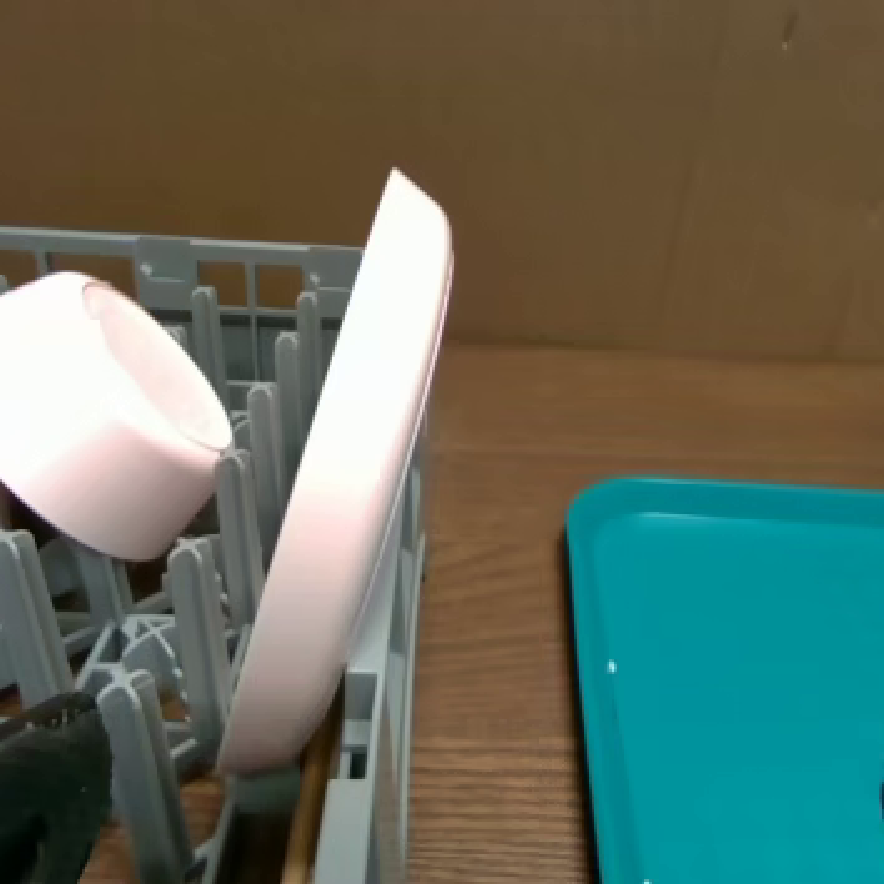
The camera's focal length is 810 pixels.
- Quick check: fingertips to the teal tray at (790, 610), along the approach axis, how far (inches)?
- 9 inches.
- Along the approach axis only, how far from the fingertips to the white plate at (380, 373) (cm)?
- 10 centimeters.
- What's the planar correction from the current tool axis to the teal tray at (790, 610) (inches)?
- 5 inches to the right; 6 inches down.
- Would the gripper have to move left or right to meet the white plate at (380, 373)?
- Left.
